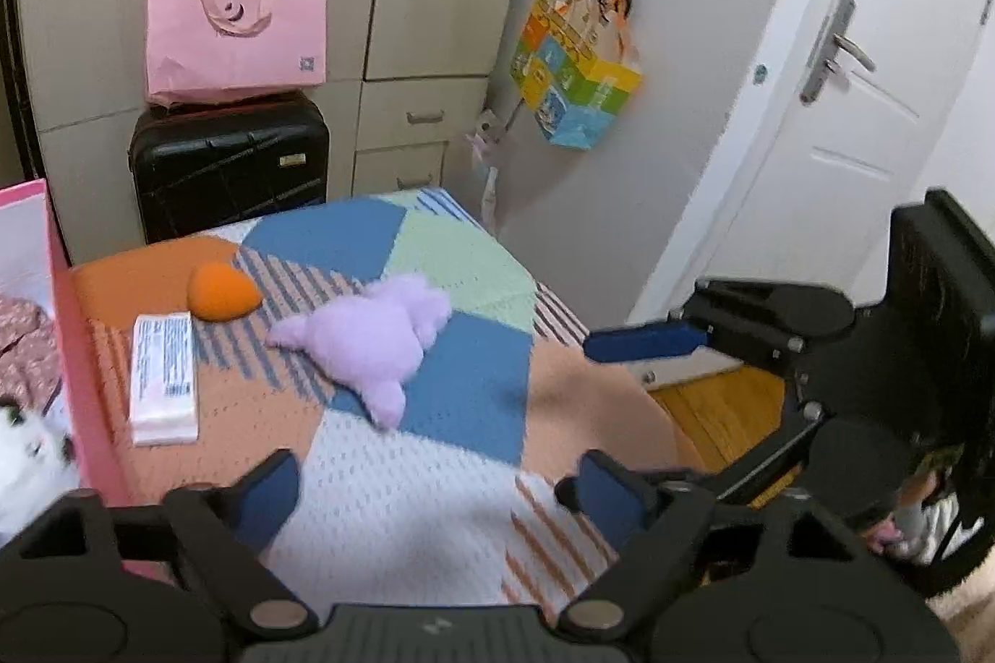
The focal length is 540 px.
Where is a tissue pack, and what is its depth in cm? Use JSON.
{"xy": [164, 367], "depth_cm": 29.6}
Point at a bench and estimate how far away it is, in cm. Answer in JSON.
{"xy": [413, 508], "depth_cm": 28.9}
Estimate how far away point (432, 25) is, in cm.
104.3
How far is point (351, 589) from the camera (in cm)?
25.0
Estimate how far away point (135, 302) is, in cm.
35.3
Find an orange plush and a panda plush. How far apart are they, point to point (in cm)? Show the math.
Orange plush: pixel (222, 291), depth ≈ 34.1 cm
Panda plush: pixel (5, 461), depth ≈ 18.5 cm
Gap in the image plane ≈ 10.3 cm
Depth gap = 34.1 - 18.5 = 15.6 cm
Total distance = sqrt(gap in the image plane^2 + depth gap^2) = sqrt(10.3^2 + 15.6^2) = 18.7 cm
